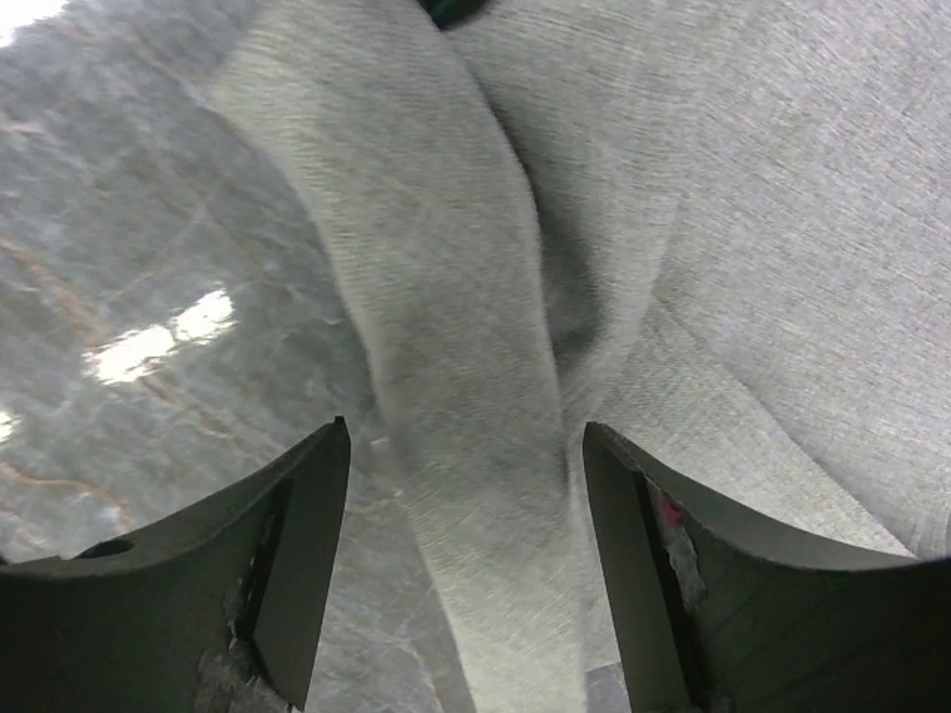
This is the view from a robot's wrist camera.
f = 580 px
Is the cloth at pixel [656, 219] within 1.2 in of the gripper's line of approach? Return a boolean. False
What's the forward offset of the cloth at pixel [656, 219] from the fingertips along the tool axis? About 41 mm.
